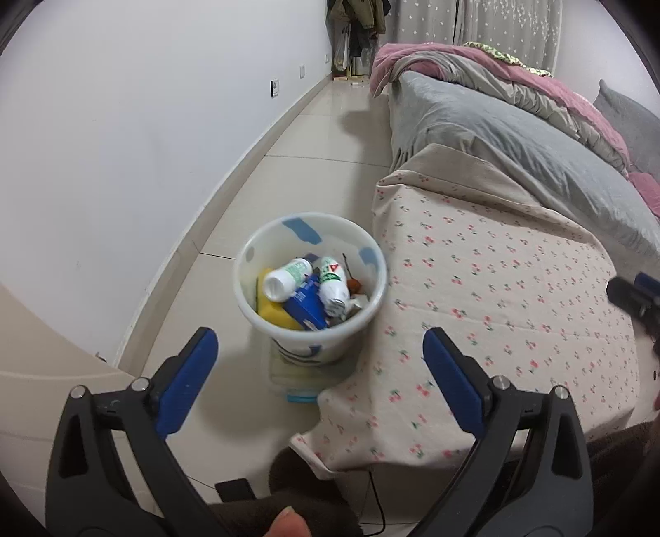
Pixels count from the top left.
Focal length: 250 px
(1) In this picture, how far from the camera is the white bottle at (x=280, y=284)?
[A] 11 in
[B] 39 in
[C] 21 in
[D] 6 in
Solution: [A]
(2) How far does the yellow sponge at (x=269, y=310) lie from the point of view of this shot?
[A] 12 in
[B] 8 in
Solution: [A]
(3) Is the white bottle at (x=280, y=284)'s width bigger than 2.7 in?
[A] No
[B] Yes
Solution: [A]
